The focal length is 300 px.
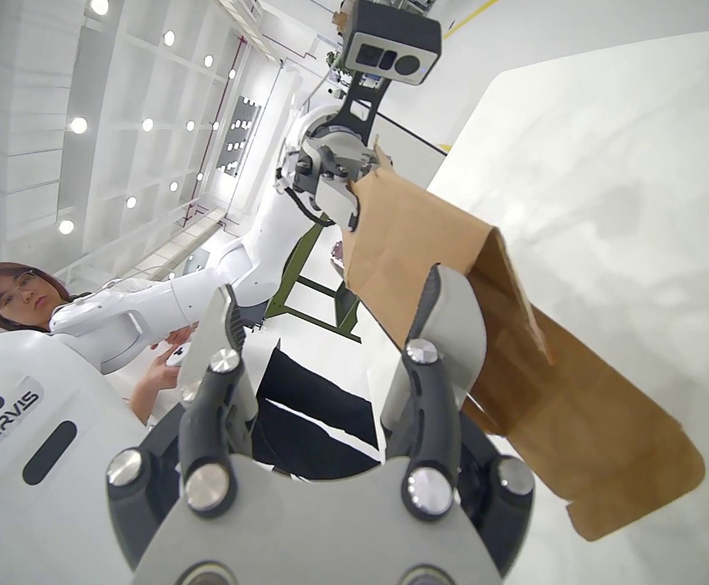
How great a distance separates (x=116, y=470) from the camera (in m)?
0.062

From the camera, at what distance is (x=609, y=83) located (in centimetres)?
29.9

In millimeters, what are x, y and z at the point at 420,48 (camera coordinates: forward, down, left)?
(192, -169, -46)

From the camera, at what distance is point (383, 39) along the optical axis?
18.6cm

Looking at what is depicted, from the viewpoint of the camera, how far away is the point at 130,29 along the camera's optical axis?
328.2 centimetres

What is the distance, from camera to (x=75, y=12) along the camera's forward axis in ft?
8.596

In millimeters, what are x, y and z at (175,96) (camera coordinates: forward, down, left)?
(4685, -3479, 3149)

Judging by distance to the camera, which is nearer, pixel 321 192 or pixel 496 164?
pixel 321 192

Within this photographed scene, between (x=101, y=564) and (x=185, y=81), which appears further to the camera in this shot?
(x=185, y=81)

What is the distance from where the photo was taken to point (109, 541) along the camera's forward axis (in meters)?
0.276

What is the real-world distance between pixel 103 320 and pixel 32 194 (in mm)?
4947

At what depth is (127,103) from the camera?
3.838 m

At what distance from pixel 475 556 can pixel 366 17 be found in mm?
265

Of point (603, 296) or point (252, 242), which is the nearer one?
point (603, 296)

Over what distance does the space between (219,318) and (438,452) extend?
7.7 cm

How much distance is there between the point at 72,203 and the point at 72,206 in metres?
0.050

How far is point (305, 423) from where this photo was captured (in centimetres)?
89.2
